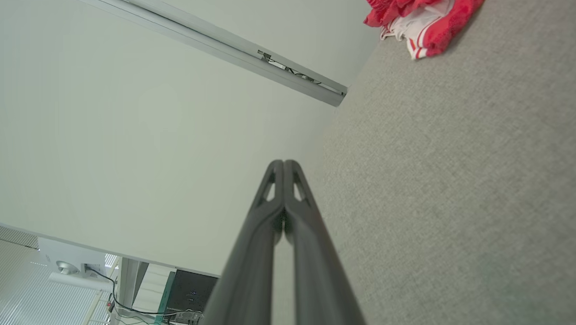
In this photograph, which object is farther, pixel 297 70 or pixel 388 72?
pixel 297 70

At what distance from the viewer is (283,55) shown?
2.076 feet

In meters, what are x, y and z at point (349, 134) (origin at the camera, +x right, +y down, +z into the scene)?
(0.079, -0.036, 0.330)

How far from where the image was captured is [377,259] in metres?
0.21

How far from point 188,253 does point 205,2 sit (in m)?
0.99

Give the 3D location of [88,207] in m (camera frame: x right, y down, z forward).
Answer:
(-0.747, 0.170, 0.944)

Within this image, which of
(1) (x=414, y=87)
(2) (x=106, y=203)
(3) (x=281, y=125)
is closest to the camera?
(1) (x=414, y=87)

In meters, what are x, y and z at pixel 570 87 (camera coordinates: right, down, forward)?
(0.148, -0.039, 0.126)

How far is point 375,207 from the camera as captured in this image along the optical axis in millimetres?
235

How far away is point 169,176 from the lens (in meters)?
0.86

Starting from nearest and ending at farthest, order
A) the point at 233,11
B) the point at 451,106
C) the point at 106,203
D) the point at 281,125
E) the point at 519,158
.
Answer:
1. the point at 519,158
2. the point at 451,106
3. the point at 233,11
4. the point at 281,125
5. the point at 106,203

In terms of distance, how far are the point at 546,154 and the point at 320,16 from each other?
1.855ft

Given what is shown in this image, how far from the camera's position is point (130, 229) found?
1024mm

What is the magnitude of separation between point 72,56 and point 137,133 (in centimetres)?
24.5

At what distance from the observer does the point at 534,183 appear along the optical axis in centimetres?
13.0

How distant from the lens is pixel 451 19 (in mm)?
198

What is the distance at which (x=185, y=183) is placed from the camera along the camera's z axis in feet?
2.89

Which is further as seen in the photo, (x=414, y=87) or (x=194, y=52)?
(x=194, y=52)

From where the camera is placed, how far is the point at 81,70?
2.089ft

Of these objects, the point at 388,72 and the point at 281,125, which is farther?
the point at 281,125

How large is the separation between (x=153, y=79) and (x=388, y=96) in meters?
0.62

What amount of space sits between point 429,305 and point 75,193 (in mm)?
1124

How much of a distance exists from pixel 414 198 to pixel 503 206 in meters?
0.06
